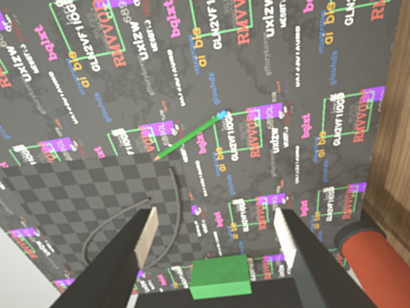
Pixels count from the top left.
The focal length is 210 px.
So how far away from us is the block seen at 220,277 in this picture? ~38.8 centimetres
Does the pencil seen at 192,134 lie farther from the camera than point 189,40? Answer yes or no. Yes
What depth does the camera see point 329,170 at? ~32.3 centimetres
Could you work out the distance between the block seen at 220,277 and the pencil seen at 192,134? ~27.7 centimetres
Which of these is closer to the viewer: point 74,228 or point 333,192? Point 333,192
Taking depth into account, what's the distance between point 288,184 and point 191,189? ~16.4 centimetres
